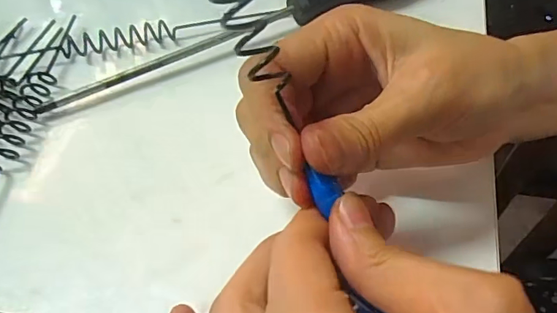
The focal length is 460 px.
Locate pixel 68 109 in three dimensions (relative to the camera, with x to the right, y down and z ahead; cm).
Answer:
(-10.3, -2.3, 24.8)

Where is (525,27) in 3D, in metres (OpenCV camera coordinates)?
(0.433, -0.227, 0.765)

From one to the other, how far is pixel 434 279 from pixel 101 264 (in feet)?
0.465

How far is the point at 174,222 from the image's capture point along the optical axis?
0.691ft

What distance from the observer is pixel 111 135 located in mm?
240

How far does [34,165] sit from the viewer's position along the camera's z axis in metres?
0.232

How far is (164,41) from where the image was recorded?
278 mm

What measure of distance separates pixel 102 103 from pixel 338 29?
5.49 inches

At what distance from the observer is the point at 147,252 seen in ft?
0.665

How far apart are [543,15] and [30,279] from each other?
85.1 centimetres

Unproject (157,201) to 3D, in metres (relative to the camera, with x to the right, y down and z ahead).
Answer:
(-0.053, 0.020, 0.218)

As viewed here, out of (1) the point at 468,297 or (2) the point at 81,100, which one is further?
(2) the point at 81,100

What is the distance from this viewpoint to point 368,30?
0.167 meters

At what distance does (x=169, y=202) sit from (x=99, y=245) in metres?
0.032

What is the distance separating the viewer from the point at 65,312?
189 millimetres

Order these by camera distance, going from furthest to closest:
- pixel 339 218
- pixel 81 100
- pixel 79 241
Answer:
pixel 81 100, pixel 79 241, pixel 339 218

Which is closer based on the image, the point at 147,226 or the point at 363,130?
the point at 363,130

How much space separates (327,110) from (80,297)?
12.1cm

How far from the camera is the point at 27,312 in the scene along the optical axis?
0.189 m

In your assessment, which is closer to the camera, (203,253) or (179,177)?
(203,253)

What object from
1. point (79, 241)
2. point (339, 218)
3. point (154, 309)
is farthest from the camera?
point (79, 241)

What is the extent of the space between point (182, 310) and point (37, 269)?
78mm

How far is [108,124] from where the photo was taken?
0.244m
